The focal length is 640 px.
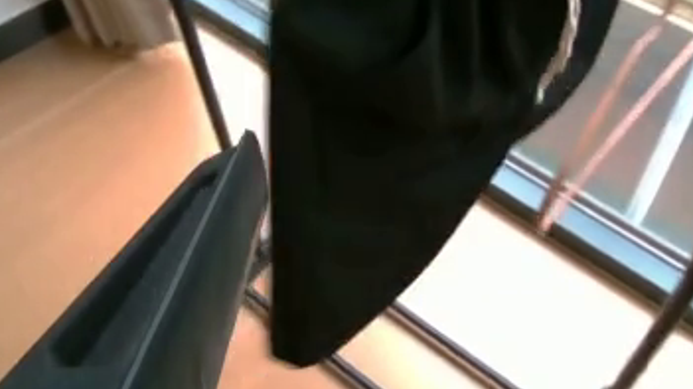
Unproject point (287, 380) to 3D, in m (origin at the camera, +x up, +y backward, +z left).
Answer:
(-0.354, -1.254, 0.108)

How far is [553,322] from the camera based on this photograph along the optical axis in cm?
126.5

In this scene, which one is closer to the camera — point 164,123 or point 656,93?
point 656,93

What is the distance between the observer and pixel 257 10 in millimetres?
1724

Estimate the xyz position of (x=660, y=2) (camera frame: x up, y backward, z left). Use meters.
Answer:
(0.282, -0.875, -0.458)

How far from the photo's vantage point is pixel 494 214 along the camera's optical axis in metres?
1.429

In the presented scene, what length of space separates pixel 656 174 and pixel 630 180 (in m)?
0.062

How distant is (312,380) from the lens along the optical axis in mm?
1249

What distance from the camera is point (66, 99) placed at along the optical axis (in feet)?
5.730

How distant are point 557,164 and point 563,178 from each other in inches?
1.33

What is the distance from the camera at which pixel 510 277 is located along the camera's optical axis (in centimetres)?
133.4

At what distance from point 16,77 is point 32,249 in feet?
1.866

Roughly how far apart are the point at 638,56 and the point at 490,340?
621 millimetres

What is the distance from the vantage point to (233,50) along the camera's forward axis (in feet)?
5.858

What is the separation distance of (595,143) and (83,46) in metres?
1.412

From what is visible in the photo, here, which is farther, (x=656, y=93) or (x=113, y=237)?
(x=113, y=237)

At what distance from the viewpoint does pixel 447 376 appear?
4.013ft

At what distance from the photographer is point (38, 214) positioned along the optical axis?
152.9cm

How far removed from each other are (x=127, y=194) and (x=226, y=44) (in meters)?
0.507

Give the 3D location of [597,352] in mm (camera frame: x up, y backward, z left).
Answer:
(-318, -1221, -501)
